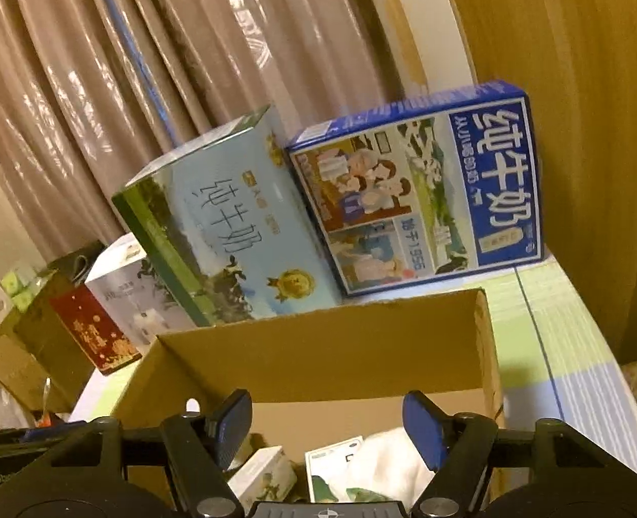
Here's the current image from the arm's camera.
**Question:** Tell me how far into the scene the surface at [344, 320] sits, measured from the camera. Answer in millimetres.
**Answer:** Roughly 311 millimetres

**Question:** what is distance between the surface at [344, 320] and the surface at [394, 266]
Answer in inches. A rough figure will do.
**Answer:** Roughly 8 inches

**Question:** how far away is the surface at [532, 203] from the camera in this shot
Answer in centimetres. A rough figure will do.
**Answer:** Roughly 40 centimetres

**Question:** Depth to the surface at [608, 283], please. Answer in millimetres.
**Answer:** Roughly 570 millimetres

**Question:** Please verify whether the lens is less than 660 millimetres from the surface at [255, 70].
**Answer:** No

